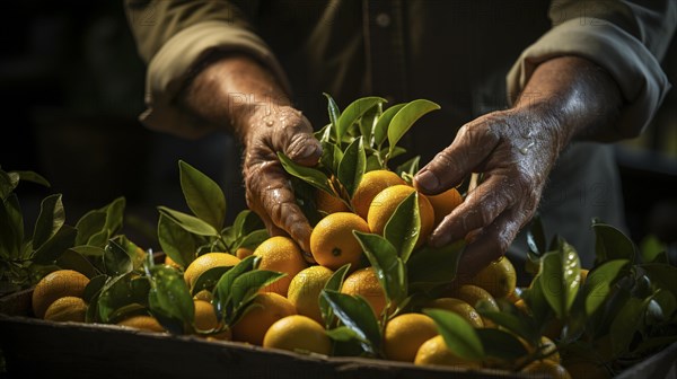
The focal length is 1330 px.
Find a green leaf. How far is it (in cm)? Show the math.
Location: (385, 266)
Edge pixels: (368, 234), (402, 300)
Span in the image = √((402 − 368)² + (300 − 234)²) = 74 px
Physical span ≈ 7.2 cm
Depth = focal length × physical span / span in the image = 1330 × 7.2 / 74 = 129.4 cm
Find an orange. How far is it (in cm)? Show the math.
Location: (298, 335)
Edge pixels: (266, 332), (331, 341)
Span in the image = √((331 − 266)² + (341 − 332)²) = 66 px
Physical span ≈ 6.2 cm
Depth = focal length × physical span / span in the image = 1330 × 6.2 / 66 = 124.9 cm
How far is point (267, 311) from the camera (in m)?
1.31
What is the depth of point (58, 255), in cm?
146.7
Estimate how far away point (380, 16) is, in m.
1.92
